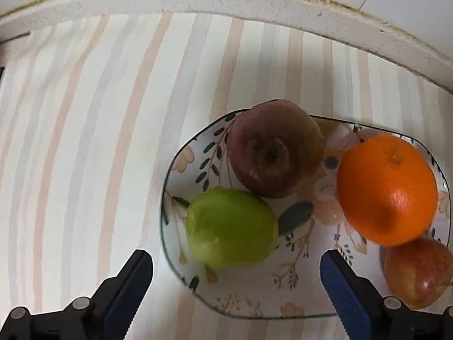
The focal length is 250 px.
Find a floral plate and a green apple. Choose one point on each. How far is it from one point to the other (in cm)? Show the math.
Floral plate: pixel (283, 286), depth: about 18.3 cm
Green apple: pixel (232, 228), depth: about 14.1 cm
Gap in the image plane: about 7.0 cm
Depth gap = 18.3 - 14.1 = 4.2 cm
Straight-line distance = sqrt(gap in the image plane^2 + depth gap^2) = sqrt(7.0^2 + 4.2^2) = 8.2 cm
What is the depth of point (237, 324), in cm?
18.8
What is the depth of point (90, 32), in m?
0.213
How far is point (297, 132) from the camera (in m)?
0.138
